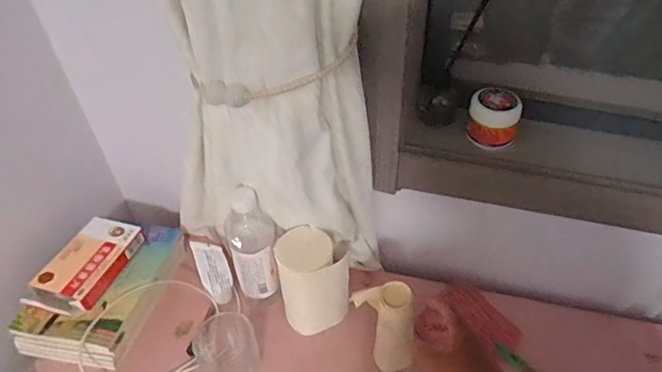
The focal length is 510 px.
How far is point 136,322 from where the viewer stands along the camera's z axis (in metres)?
0.795

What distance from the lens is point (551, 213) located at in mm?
666

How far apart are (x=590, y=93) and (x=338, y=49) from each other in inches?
22.41

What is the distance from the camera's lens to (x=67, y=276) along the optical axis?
764 mm

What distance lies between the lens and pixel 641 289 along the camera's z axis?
0.745 m

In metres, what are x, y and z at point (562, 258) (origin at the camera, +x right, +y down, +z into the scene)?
(0.355, 0.111, 0.734)

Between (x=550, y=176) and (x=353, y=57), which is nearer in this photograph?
(x=353, y=57)

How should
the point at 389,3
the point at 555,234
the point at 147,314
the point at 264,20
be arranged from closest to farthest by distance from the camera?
the point at 264,20 < the point at 389,3 < the point at 555,234 < the point at 147,314

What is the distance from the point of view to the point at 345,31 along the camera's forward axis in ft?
1.720

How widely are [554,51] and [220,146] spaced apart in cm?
138.5

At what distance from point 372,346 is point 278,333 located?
0.145 meters

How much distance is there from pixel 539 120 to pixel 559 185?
12.8cm

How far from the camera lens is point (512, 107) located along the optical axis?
640 mm

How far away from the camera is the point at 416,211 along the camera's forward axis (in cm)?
78.0

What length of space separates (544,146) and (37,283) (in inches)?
29.08

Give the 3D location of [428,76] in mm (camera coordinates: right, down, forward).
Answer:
(137, -153, 694)

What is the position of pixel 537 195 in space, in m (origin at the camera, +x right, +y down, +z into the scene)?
(0.282, 0.012, 0.661)

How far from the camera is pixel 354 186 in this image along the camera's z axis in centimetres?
68.6

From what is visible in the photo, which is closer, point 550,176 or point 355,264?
point 550,176

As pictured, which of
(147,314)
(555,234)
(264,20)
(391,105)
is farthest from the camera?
(147,314)

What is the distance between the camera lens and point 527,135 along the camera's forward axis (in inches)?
28.82

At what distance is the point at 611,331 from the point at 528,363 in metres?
0.153

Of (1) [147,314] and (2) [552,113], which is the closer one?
(2) [552,113]
